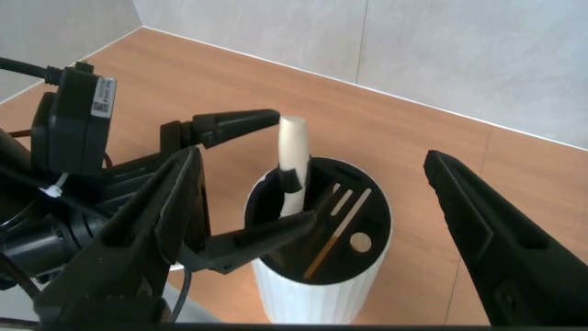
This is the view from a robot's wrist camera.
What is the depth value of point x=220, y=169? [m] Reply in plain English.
Seen from the camera, point x=220, y=169 lies at a depth of 0.588 m.
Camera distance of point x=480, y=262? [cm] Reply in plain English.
The camera is separated from point x=480, y=262 by 9.1 cm.
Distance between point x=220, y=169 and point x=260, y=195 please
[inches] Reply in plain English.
As the crow flies, point x=220, y=169 to point x=260, y=195 is 11.6 in.
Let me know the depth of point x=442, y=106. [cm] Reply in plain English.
From the viewpoint of this photo, point x=442, y=106 is 64.9 cm away.
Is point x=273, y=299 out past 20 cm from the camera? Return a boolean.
True
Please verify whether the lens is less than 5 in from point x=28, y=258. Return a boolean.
False
